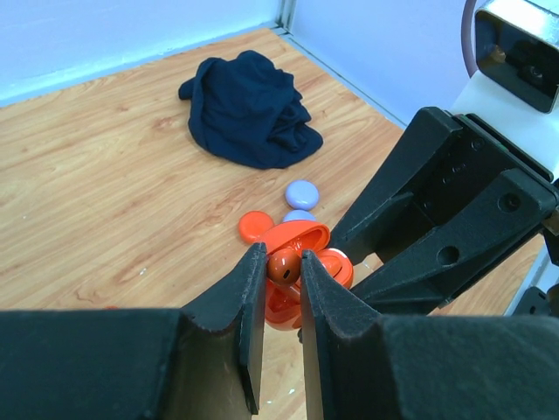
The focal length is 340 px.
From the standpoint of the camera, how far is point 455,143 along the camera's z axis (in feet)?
0.533

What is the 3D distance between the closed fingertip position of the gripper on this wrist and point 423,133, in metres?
0.089

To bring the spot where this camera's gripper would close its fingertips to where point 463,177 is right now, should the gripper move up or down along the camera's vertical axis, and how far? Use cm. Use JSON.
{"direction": "up", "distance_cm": 3.6}

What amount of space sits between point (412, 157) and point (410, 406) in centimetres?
15.4

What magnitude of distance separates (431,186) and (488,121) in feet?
0.133

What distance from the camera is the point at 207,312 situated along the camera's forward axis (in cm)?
7.7

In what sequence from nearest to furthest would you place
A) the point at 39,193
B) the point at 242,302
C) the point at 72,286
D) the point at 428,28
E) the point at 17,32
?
the point at 242,302 → the point at 72,286 → the point at 39,193 → the point at 17,32 → the point at 428,28

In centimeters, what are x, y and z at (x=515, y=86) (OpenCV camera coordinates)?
(10.3, -5.6, 15.0)

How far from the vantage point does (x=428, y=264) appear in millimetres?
153

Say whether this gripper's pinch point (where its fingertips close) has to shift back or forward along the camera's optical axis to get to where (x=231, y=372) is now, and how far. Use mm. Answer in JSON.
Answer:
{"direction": "back", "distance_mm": 93}

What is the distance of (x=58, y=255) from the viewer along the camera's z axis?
1.295 feet

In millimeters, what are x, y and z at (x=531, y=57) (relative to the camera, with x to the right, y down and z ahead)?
(95, -60, 130)

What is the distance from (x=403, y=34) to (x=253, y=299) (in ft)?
2.370

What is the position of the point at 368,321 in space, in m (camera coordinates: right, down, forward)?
(0.018, 0.023, 0.073)

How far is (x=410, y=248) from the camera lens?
6.29 inches

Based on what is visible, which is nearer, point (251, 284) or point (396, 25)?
point (251, 284)

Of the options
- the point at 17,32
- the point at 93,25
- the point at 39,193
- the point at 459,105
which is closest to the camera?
the point at 459,105

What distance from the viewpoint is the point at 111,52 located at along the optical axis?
598 millimetres

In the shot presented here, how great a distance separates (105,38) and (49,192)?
0.302 m

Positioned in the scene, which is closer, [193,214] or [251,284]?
[251,284]

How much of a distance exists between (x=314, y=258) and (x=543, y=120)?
11.8 centimetres

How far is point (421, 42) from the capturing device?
25.30 inches

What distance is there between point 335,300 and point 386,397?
5.7cm

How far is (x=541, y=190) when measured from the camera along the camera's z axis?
13.5cm

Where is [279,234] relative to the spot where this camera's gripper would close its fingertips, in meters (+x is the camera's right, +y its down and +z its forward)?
(-0.001, -0.009, 0.004)

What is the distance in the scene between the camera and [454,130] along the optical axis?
0.154m

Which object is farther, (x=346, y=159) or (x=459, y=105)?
(x=346, y=159)
